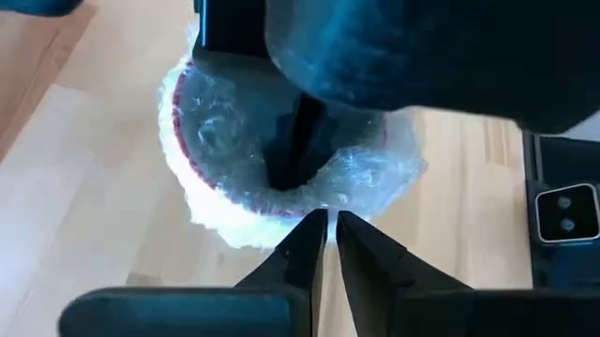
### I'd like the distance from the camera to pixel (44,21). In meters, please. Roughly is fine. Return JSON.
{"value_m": 0.21}

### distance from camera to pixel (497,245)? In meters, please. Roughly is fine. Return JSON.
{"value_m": 0.24}

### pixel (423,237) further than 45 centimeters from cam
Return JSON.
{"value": false}

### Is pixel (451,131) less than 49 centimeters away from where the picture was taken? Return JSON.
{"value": true}

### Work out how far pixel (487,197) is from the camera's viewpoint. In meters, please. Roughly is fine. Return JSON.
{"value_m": 0.25}

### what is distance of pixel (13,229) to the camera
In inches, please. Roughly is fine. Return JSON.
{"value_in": 7}

